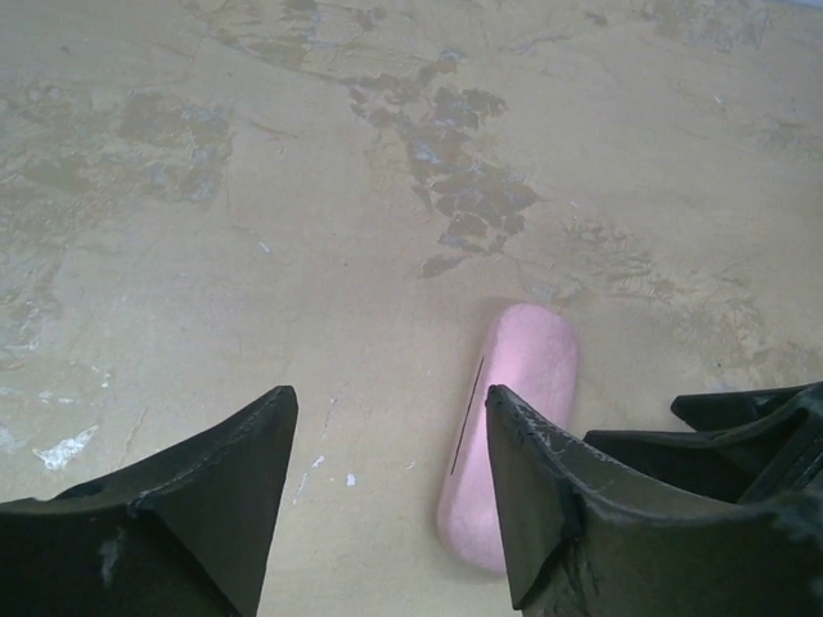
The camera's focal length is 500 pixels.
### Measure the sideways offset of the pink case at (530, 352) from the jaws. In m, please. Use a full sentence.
The lateral offset of the pink case at (530, 352) from the gripper fingertips is 0.077 m right.

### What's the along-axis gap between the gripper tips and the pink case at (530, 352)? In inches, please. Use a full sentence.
Along where the gripper points, the separation between its tips and the pink case at (530, 352) is 4.2 in.

